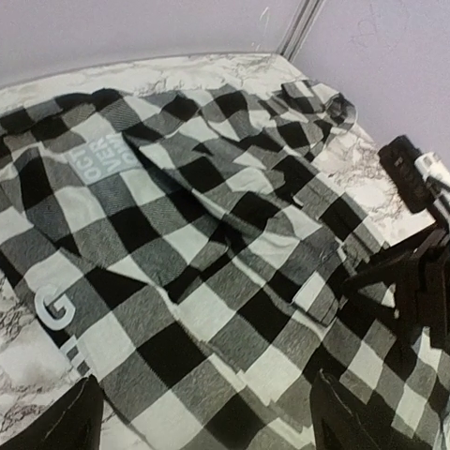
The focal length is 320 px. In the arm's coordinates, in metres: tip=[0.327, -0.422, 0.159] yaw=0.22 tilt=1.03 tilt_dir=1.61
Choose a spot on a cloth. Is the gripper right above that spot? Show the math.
Cloth: at (173, 238)
Spot straight below the gripper: (159, 404)
Offset right in the picture ~ 0.009 m
Offset up in the picture ~ 0.134 m
Picture right, in the arm's axes = (cos(yaw), sin(yaw)) = (cos(0.22), sin(0.22)) = (0.976, 0.218)
Picture up, in the arm's axes = (-sin(yaw), cos(yaw)) = (-0.218, 0.976)
Move = offset right * picture right + offset up * picture up = 0.009 * (0.976, 0.218) + 0.134 * (-0.218, 0.976) = (-0.020, 0.133) m
Goal = tip + move = (0.327, -0.422) + (-0.020, 0.133) = (0.307, -0.289) m
Distance to move = sqrt((-0.020)**2 + 0.133**2) = 0.134 m
Lined up (within 0.02 m)? 0.134 >= 0.02, so no
